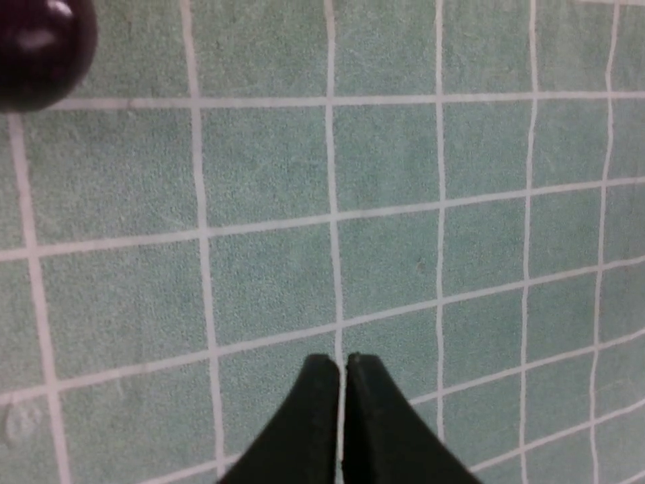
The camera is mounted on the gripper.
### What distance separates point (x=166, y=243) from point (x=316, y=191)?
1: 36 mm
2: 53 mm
2

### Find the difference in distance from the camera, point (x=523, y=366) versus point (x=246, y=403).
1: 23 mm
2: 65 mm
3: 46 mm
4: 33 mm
2

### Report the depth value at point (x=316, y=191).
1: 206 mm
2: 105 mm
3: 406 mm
1

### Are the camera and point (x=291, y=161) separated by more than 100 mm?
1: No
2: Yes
2

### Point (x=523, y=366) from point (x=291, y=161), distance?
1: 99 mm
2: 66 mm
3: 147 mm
3

